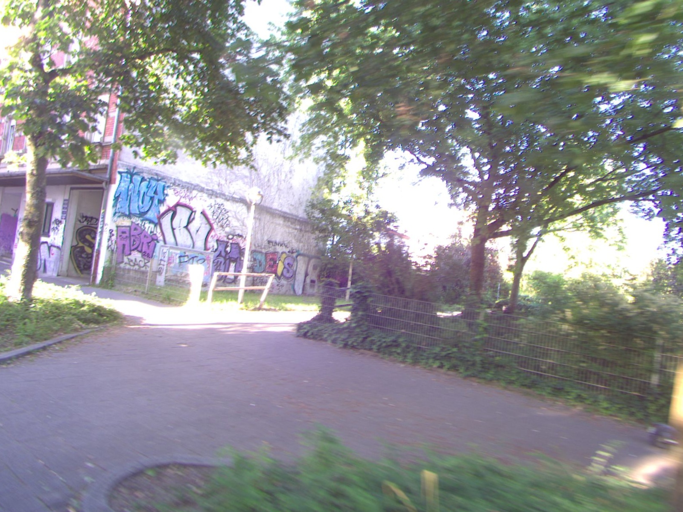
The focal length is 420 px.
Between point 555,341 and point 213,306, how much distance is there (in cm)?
918

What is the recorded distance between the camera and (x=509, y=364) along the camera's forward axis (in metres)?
6.77

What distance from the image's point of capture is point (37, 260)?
298 inches

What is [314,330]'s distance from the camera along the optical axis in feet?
30.0

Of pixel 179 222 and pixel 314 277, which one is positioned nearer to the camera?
pixel 179 222

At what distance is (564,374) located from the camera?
20.6 ft

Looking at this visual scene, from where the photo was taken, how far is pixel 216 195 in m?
18.0

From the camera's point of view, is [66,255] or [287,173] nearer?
[66,255]

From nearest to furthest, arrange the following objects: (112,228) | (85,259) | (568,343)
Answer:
(568,343) → (112,228) → (85,259)

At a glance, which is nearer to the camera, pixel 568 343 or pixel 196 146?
pixel 568 343

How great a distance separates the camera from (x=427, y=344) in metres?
8.15

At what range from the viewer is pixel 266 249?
2046 cm

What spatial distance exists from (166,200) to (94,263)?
3244 mm

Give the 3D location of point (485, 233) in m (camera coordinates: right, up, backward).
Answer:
(4.00, 0.60, -11.53)

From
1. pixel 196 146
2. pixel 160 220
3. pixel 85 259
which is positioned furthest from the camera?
pixel 85 259

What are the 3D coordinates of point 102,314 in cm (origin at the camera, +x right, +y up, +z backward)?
(-464, -110, -838)

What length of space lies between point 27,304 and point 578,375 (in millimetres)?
9146

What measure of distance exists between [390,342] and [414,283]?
1303 millimetres

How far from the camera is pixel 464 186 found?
1255cm

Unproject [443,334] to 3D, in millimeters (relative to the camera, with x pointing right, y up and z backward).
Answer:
(2105, -1562, -8539)

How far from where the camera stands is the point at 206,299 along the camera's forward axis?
1304cm

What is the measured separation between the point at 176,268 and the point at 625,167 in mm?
15397

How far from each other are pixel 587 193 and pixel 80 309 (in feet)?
43.7
